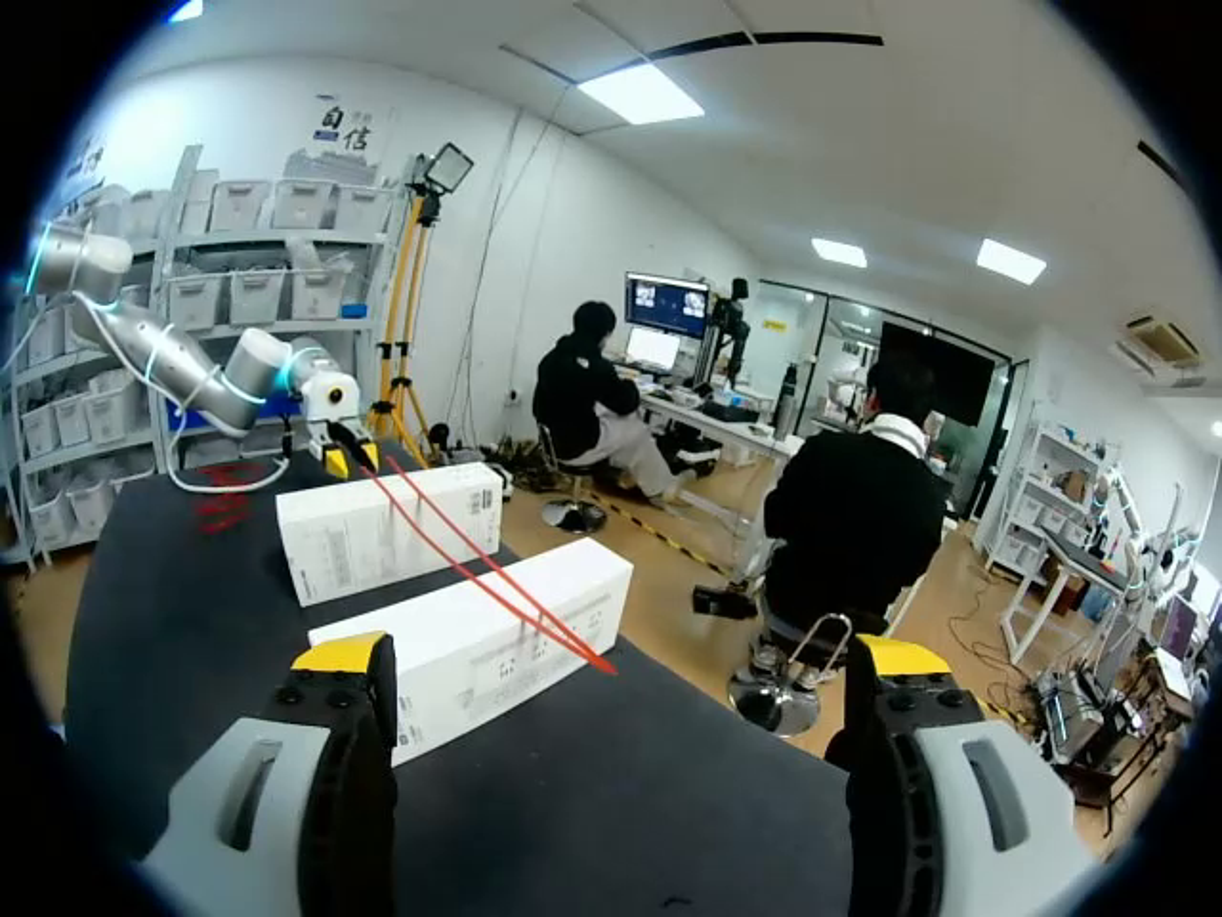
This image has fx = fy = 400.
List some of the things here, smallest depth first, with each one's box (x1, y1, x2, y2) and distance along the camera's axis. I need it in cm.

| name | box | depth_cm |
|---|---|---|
| white cardboard box | [309, 539, 632, 766] | 23.5 |
| white cardboard box | [277, 464, 502, 606] | 34.2 |
| metal swivel stool | [727, 602, 853, 737] | 119.1 |
| white plastic bin | [290, 269, 348, 319] | 123.4 |
| white plastic bin | [334, 185, 391, 235] | 127.5 |
| white desk | [642, 395, 804, 581] | 169.4 |
| metal swivel stool | [538, 424, 607, 533] | 210.2 |
| computer monitor | [626, 273, 708, 338] | 234.8 |
| computer monitor | [626, 327, 680, 371] | 261.6 |

